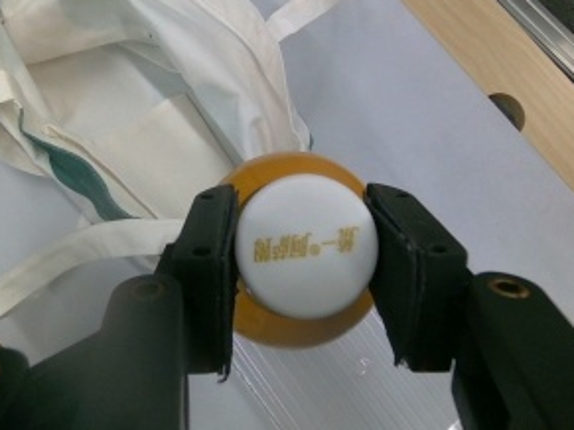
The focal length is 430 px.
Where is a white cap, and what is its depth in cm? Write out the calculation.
Location: (306, 239)
Endpoints: (306, 174), (306, 318)
Apparent size = 318 - 174 = 144 px
Actual size ≈ 3.0 cm
Distance = focal length * actual size / apparent size = 430 * 3.0 / 144 = 9.0 cm
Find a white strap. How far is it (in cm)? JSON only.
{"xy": [125, 237], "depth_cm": 26.6}
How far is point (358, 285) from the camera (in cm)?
8.8
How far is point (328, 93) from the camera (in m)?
0.417
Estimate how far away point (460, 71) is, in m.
0.421
